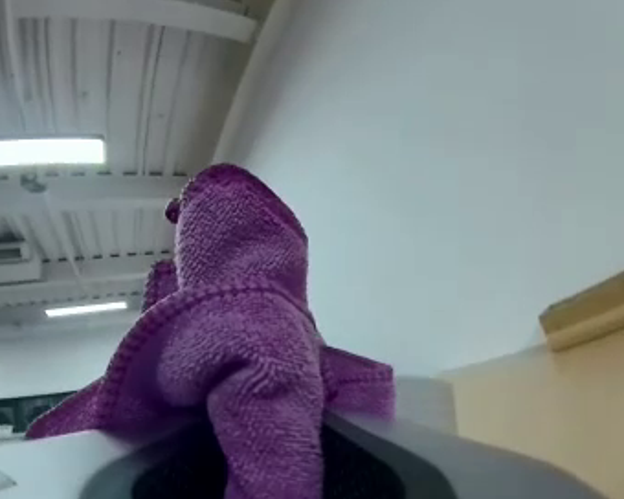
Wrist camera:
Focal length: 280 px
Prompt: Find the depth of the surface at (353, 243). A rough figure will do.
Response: Roughly 110 centimeters.

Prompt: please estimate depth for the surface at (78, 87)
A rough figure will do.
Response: Roughly 137 centimeters.

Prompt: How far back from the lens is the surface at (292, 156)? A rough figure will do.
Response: Roughly 138 centimeters.

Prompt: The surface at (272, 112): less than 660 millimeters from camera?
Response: No.

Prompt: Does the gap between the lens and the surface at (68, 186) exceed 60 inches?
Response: Yes.

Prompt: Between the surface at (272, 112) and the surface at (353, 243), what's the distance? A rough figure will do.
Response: Roughly 93 centimeters.

